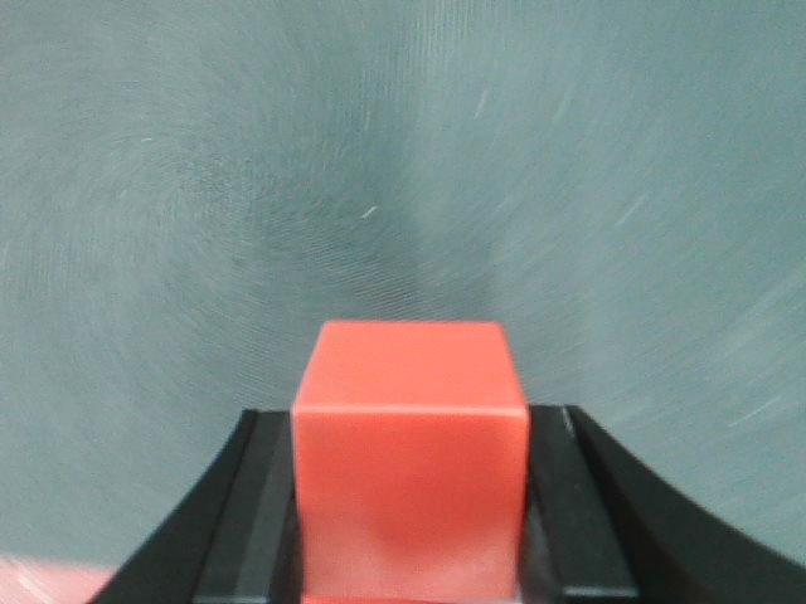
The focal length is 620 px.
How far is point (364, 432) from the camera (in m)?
0.094
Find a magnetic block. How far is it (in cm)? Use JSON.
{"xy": [409, 414], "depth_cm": 9.4}
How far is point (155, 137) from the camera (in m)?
0.247
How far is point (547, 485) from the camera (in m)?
0.092
